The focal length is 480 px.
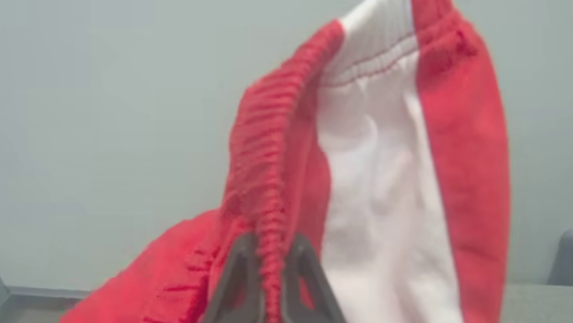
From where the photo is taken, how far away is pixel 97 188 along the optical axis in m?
0.706

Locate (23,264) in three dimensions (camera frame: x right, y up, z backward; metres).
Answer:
(-0.469, -0.183, -0.835)

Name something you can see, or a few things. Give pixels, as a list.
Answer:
- garment [398, 162]

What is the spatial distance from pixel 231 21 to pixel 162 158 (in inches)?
8.44

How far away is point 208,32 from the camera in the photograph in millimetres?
552

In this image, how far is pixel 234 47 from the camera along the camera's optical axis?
0.556m

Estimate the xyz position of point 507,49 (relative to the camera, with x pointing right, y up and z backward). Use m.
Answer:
(0.224, 0.112, -0.506)

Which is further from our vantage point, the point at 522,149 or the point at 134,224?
the point at 134,224

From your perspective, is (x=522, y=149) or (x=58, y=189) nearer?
(x=522, y=149)

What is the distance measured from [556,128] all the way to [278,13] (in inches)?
12.92

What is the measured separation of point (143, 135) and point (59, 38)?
5.85 inches

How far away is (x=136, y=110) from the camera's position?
2.040 feet

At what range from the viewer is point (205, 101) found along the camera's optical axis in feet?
1.962

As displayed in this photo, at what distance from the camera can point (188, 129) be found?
0.622 metres

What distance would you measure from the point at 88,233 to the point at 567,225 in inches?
27.14

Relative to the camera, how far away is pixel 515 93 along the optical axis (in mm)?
525

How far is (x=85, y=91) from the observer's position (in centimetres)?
61.9
